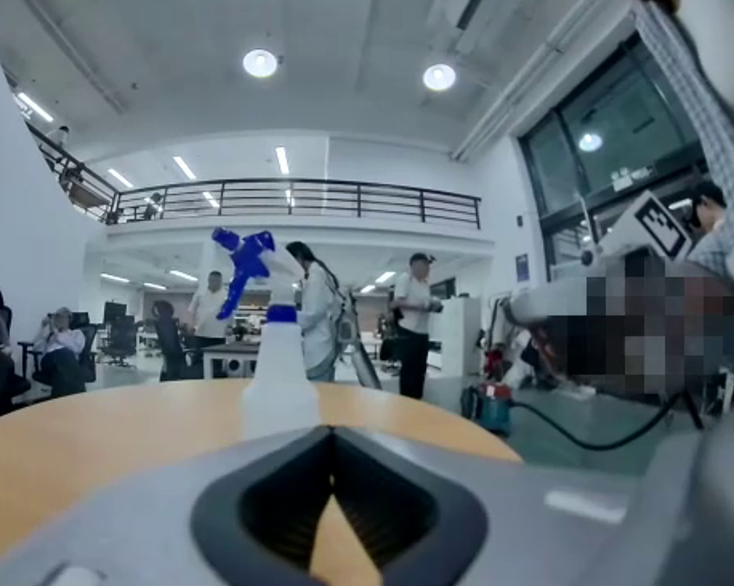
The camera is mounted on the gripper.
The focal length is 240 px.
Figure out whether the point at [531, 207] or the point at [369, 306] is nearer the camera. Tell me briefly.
The point at [531, 207] is nearer the lens.

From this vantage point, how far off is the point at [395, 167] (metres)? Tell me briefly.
The depth is 4.04 metres.

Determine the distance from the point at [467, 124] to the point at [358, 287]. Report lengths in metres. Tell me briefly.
Best guess: 3.86 metres.

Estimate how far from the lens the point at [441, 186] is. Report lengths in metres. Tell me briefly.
It's roughly 4.16 metres from the lens.

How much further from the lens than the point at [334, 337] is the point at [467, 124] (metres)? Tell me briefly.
2.32 metres behind.

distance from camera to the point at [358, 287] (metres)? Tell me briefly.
The point at [358, 287] sits about 5.38 metres away.

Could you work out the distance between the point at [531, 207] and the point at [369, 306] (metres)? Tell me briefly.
3.57 metres

